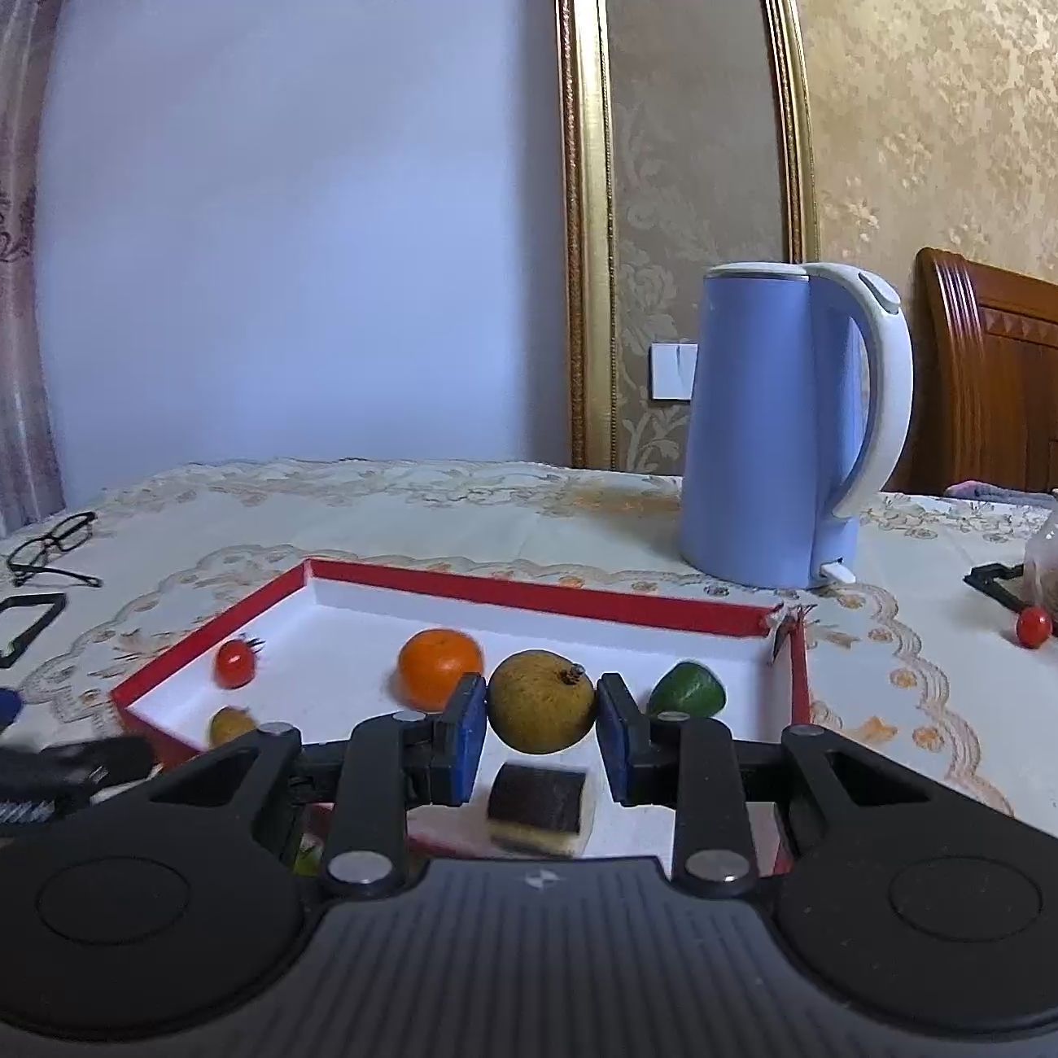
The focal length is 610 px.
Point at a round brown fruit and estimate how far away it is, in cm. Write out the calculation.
Pixel: (541, 701)
Endpoints: (542, 650), (542, 754)
Size in pixels = 754 - 650 = 104 px
Real size ≈ 2.4 cm
Distance from the camera = focal length * real size / size in pixels = 610 * 2.4 / 104 = 14.1 cm
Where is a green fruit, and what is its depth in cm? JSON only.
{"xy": [688, 690], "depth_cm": 26.9}
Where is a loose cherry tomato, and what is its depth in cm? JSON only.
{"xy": [1033, 627], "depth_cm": 30.4}
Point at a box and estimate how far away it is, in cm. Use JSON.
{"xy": [548, 599], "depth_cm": 35.7}
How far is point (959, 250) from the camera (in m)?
0.845
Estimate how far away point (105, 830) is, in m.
0.052
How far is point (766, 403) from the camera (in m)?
0.388
